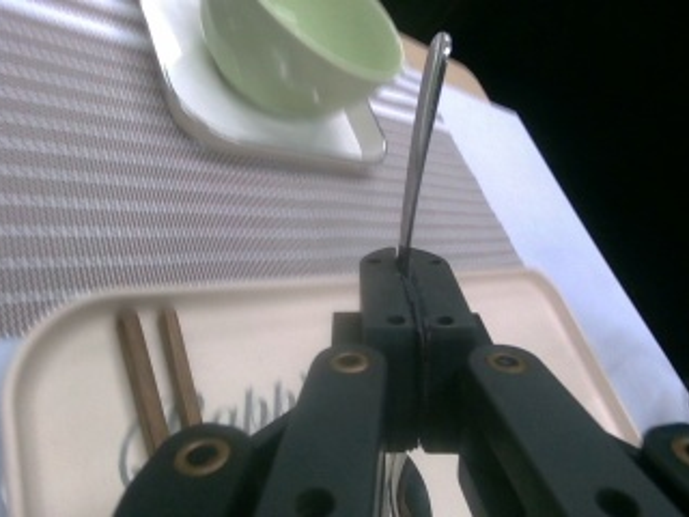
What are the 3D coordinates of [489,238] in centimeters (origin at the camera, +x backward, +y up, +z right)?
(-38.9, 1.7, 12.2)

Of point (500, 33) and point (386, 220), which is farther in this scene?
point (500, 33)

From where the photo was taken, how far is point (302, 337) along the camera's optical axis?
21.3 centimetres

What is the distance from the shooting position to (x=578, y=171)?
123.5cm

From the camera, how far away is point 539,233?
464 mm

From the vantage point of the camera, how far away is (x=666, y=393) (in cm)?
46.2

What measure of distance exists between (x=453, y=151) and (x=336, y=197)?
0.627 feet

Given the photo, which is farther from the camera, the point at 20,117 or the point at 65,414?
the point at 20,117

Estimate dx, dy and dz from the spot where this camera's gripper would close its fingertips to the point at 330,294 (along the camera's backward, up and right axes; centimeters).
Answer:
(-12.1, -1.0, -1.9)

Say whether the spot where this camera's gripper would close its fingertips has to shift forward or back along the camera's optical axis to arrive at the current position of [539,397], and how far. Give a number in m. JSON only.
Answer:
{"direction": "back", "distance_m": 0.052}

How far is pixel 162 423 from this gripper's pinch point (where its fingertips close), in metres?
0.095

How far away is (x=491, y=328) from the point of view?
315 mm

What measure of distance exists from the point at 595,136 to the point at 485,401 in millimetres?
1338

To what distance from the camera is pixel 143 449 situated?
0.150 m

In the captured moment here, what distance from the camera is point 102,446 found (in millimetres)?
143

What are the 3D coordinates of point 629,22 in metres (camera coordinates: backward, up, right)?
(-1.123, 0.580, 0.703)

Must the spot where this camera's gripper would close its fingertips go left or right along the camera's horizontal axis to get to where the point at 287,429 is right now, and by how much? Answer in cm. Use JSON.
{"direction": "left", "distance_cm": 1.9}

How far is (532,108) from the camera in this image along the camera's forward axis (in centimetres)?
129.0

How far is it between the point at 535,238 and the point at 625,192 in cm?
91.1

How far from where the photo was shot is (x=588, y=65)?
118.4cm

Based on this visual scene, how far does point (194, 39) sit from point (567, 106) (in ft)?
3.960

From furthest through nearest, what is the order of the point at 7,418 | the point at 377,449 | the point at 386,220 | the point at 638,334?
the point at 638,334 → the point at 386,220 → the point at 7,418 → the point at 377,449

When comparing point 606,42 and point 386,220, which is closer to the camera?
point 386,220

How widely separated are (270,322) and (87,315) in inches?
2.90

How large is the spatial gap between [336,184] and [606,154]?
114.5 cm

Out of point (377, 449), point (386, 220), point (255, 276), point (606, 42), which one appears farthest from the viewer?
point (606, 42)

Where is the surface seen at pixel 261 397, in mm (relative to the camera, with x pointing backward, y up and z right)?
(-185, -55, -33)
